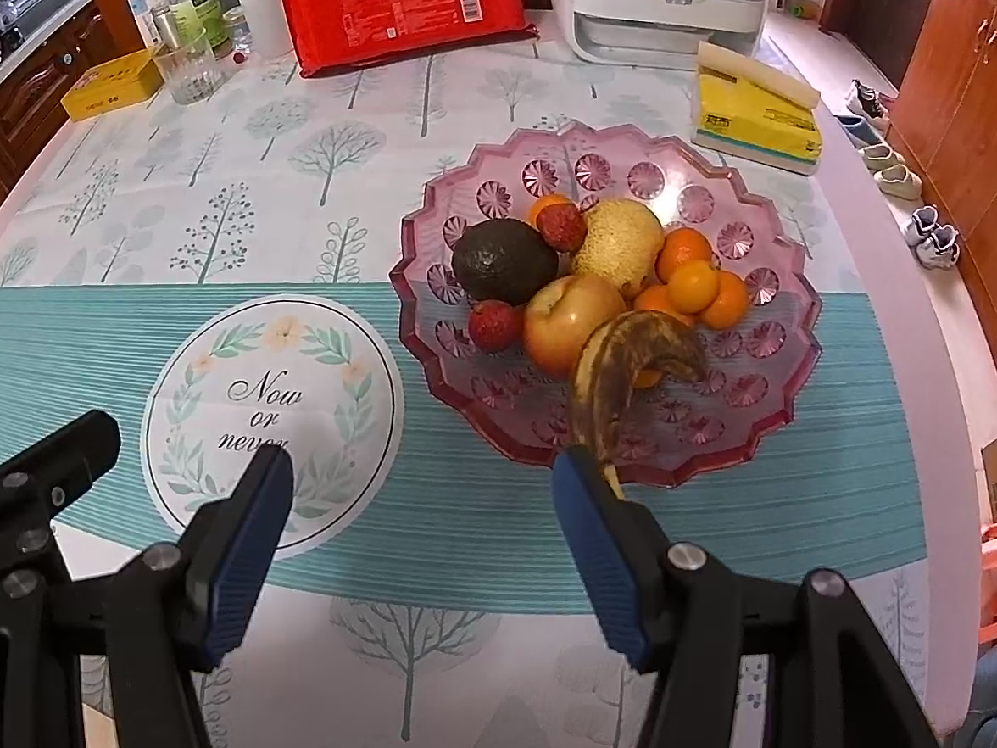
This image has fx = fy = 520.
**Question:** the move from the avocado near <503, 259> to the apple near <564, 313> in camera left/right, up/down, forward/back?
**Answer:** right: 31 millimeters, down: 32 millimeters and back: 24 millimeters

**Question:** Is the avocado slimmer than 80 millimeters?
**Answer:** yes

